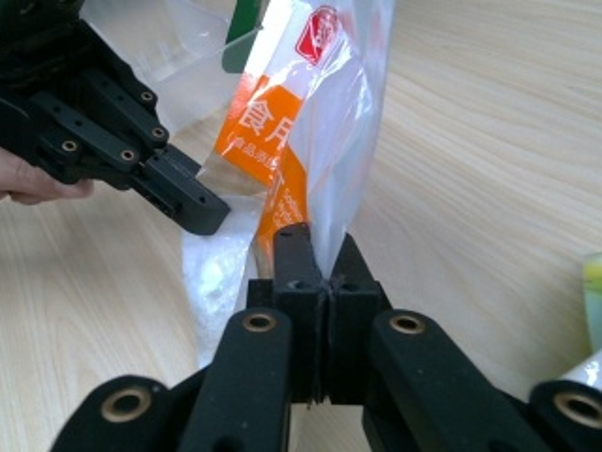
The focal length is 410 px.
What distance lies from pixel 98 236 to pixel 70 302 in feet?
0.169

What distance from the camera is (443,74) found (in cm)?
32.3

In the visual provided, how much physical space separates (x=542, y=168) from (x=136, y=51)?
362mm

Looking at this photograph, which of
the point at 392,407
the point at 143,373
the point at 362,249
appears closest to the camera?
the point at 392,407

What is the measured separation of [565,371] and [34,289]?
0.978ft

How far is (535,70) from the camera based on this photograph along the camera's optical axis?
0.307 m

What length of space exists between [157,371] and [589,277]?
0.203m

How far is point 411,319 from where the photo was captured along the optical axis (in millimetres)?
71

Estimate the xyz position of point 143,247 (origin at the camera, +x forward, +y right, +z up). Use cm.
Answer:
(26.3, -10.4, -1.4)

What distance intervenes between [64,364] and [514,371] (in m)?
0.228

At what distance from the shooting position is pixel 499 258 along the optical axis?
218 mm

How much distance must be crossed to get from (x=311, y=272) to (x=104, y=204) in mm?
263

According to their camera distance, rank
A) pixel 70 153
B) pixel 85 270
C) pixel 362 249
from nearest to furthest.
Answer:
pixel 70 153
pixel 362 249
pixel 85 270

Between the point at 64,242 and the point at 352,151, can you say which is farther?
the point at 64,242

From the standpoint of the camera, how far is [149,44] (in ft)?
1.294

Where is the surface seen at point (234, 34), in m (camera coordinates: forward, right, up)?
(0.305, -0.051, 0.144)

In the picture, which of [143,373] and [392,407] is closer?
[392,407]

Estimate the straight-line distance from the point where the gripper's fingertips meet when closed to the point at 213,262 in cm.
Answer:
7.4

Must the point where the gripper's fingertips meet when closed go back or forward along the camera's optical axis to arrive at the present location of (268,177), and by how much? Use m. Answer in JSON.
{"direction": "forward", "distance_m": 0.042}

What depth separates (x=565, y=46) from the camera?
0.318 m

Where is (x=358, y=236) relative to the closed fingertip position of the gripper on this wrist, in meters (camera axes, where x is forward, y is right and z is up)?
(0.129, 0.033, 0.001)

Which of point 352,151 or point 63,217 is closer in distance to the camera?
point 352,151

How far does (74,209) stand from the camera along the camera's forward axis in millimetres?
300

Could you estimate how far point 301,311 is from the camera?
0.247ft

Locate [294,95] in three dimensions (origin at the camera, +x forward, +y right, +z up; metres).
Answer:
(0.130, -0.002, 0.041)

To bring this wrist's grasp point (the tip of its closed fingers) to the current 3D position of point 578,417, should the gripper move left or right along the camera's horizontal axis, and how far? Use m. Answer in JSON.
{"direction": "right", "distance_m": 0.035}

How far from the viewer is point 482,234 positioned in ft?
0.751
